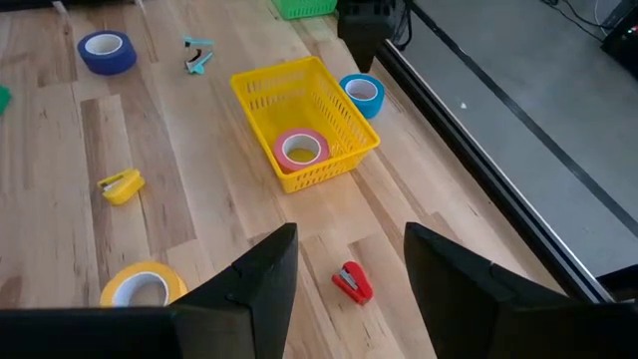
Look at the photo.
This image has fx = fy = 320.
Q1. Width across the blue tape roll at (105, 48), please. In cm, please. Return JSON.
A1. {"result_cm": 6.0}

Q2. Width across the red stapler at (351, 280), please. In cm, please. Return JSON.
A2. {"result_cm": 2.4}

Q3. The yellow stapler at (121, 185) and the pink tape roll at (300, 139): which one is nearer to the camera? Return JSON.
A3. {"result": "yellow stapler"}

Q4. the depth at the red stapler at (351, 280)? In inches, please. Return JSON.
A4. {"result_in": 11.7}

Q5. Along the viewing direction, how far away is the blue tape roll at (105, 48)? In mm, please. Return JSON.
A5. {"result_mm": 424}

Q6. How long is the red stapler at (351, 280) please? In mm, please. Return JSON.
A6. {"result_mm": 35}

